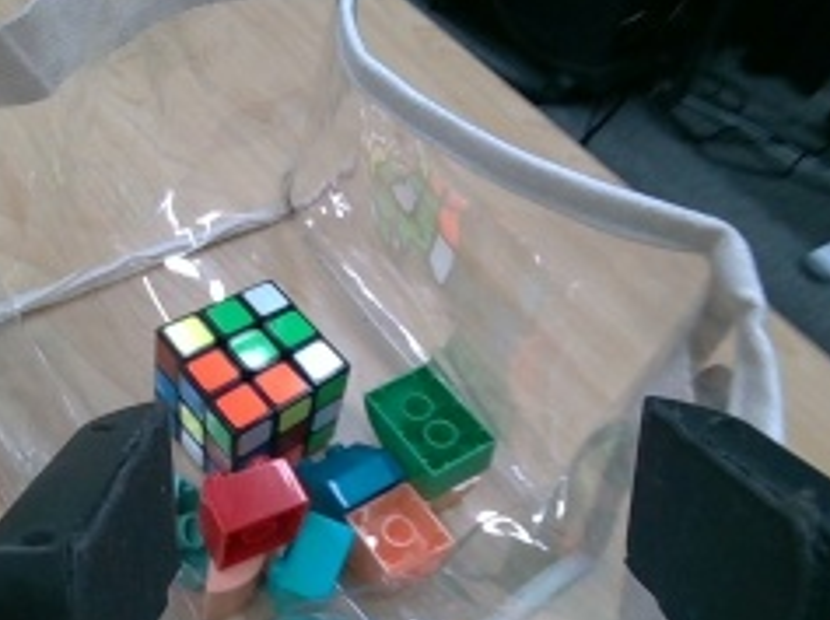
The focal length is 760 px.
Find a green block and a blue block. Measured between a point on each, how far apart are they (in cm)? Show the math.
Green block: pixel (436, 436), depth: about 30.4 cm
Blue block: pixel (351, 474), depth: about 29.8 cm
Gap across the image: about 3.7 cm
Depth gap = 30.4 - 29.8 = 0.6 cm
Distance = sqrt(gap across the image^2 + depth gap^2) = sqrt(3.7^2 + 0.6^2) = 3.7 cm
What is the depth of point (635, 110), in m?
1.723
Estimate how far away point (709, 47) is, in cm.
143.5
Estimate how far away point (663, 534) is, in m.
0.093
